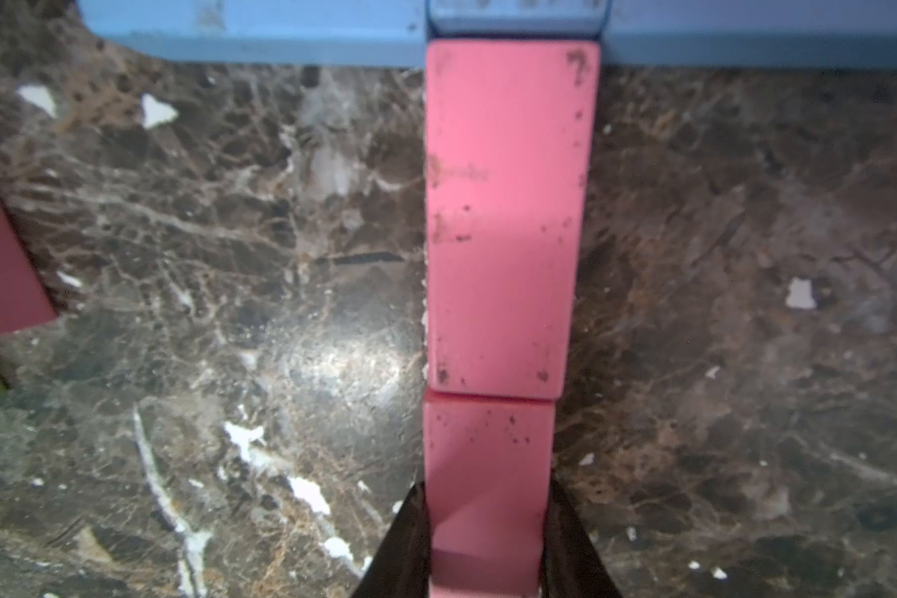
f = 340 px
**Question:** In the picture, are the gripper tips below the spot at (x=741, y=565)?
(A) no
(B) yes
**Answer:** A

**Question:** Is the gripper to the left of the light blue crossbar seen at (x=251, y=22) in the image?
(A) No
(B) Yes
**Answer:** A

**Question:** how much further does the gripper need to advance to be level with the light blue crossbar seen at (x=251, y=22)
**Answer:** 0.007 m

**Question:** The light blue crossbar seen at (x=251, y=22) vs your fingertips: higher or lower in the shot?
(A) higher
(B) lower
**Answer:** A

